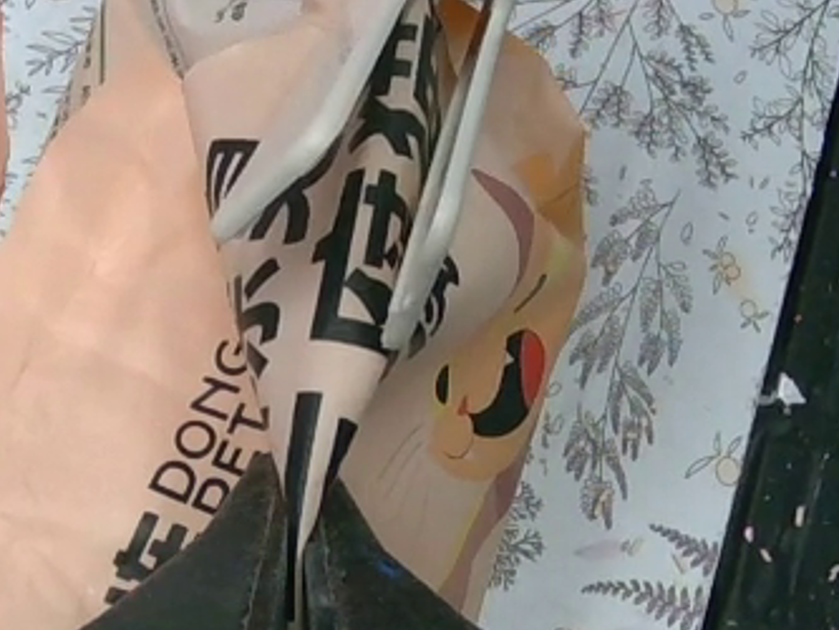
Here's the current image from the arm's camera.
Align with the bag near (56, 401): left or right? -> Left
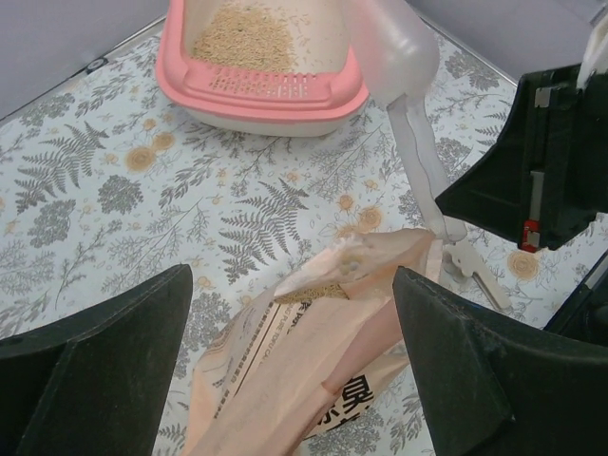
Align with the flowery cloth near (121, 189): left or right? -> Left
